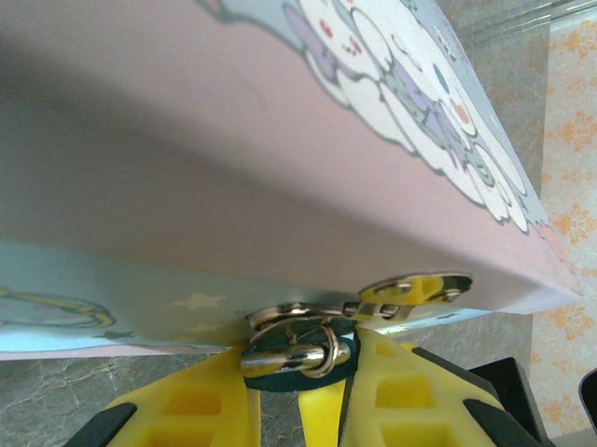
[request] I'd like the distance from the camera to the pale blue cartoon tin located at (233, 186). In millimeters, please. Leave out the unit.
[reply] 38
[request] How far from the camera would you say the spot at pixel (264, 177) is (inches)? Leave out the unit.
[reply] 1.5
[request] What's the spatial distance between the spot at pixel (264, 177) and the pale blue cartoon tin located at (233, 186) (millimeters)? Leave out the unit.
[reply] 3
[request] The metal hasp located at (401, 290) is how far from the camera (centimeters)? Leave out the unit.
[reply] 6.7
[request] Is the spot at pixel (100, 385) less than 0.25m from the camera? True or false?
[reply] true
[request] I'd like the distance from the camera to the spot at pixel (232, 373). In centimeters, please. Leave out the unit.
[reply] 7.5
